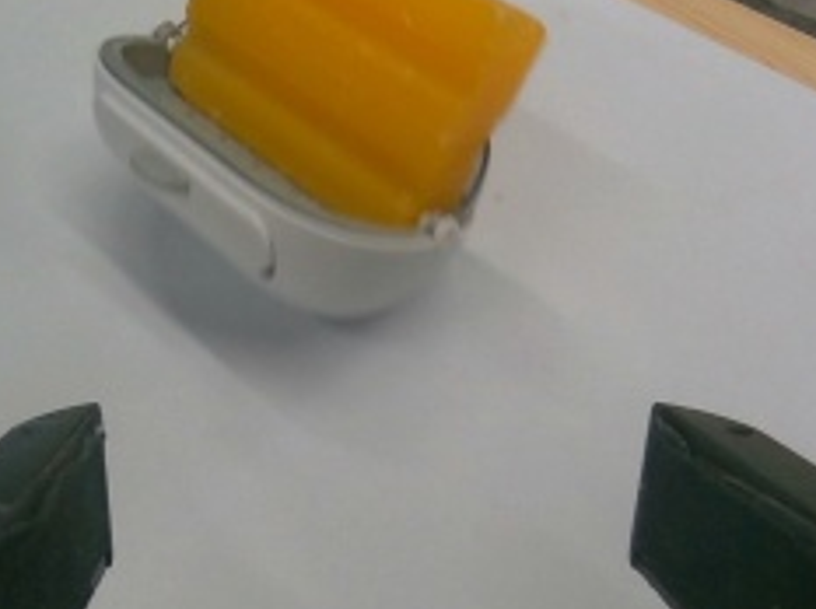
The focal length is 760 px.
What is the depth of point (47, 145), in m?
0.301
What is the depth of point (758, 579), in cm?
7.8
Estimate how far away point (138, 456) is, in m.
0.233
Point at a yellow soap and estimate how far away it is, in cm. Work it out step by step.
Pixel: (355, 82)
Edge pixels: (201, 108), (506, 108)
Apparent size = 506 - 201 = 305 px
True size ≈ 9.8 cm
Depth = focal length × true size / apparent size = 760 × 9.8 / 305 = 24.4 cm
